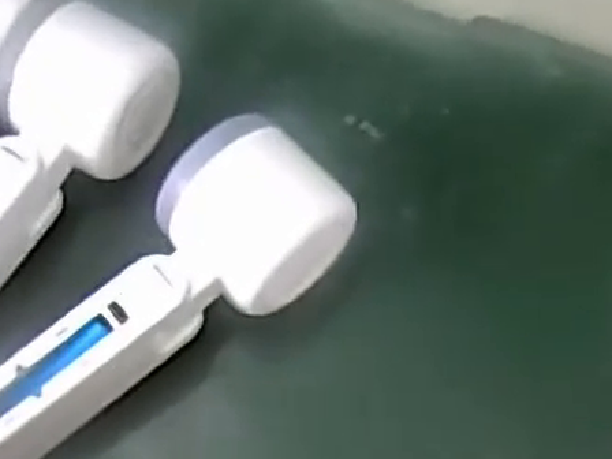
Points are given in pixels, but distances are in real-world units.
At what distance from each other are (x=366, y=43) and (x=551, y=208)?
0.105 m

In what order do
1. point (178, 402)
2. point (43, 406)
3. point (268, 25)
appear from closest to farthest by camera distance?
point (43, 406) < point (178, 402) < point (268, 25)

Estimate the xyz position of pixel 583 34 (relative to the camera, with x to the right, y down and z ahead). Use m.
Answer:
(0.115, -0.080, 0.464)

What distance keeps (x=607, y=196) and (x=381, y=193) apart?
0.291 feet

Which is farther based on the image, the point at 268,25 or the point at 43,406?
the point at 268,25

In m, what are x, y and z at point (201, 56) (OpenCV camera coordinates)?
(-0.044, -0.071, 0.453)

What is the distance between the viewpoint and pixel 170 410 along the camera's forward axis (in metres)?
0.400

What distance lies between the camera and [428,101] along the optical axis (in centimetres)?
45.5

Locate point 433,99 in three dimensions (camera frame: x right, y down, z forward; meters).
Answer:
(0.052, -0.053, 0.455)

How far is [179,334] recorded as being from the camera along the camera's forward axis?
39.3 cm

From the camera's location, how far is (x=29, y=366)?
36.4 centimetres

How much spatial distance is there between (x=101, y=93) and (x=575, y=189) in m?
0.189

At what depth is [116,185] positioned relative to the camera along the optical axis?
42.3 cm

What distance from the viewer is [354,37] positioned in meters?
0.465

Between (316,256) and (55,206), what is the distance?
10.7cm

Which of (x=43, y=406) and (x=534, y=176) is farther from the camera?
(x=534, y=176)

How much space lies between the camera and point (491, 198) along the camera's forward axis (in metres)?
0.434

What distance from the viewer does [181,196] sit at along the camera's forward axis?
0.387 metres

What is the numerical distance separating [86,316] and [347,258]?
4.18 inches

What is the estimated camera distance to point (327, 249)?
39.7 centimetres

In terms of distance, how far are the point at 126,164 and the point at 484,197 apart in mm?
142

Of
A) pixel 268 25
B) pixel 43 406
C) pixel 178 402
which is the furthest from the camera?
pixel 268 25
